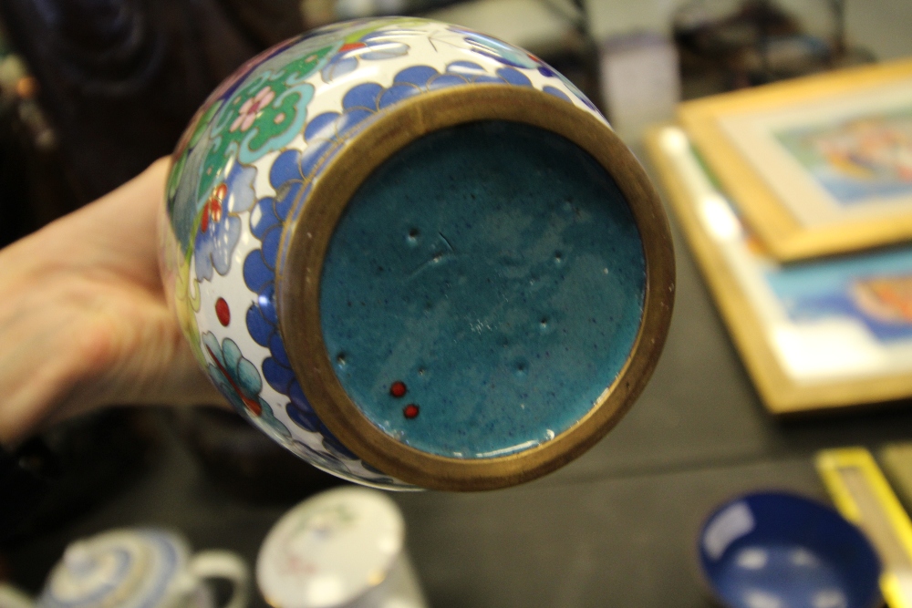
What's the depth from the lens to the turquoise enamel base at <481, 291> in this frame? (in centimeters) About 23.9 centimeters.
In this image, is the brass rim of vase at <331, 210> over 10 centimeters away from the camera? Yep.
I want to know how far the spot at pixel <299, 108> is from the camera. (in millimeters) About 234 millimeters.
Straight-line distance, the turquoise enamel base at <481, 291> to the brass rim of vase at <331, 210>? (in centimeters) About 4.1 centimeters.
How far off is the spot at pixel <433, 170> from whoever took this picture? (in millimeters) About 230 millimeters.
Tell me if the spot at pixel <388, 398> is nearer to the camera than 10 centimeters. Nope.
